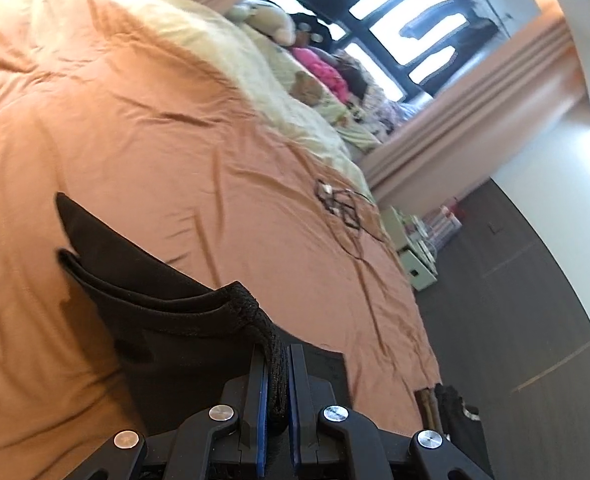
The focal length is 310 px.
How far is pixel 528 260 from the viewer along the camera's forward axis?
1.365 metres

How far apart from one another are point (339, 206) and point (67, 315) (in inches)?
33.22

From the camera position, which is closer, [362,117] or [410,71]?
[362,117]

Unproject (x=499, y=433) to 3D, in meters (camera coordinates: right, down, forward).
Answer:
(1.078, 0.936, 1.050)

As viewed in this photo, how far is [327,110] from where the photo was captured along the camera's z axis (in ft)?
5.096

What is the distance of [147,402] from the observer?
18.3 cm

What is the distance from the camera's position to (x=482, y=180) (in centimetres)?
174.7

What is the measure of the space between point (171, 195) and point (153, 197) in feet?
0.126

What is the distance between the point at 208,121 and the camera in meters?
0.698

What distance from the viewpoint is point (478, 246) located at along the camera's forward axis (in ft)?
5.457

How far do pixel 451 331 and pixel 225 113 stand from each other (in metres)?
1.627

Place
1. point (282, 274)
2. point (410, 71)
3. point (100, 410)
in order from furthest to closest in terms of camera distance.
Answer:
point (410, 71)
point (282, 274)
point (100, 410)

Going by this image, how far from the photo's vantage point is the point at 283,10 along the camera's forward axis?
127.3 cm

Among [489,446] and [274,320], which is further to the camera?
[489,446]

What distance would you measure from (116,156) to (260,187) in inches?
13.55

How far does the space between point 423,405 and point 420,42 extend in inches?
87.62

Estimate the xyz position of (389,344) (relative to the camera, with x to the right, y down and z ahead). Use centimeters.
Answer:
(23.5, 25.0, 68.7)

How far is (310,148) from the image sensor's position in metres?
1.027

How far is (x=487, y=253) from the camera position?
1595 mm

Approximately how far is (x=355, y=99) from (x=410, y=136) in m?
0.377

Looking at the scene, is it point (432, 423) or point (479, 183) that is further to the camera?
point (479, 183)

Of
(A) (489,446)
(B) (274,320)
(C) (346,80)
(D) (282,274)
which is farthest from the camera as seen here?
(C) (346,80)

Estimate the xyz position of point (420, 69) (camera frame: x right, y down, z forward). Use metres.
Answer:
(0.959, -1.303, 1.901)
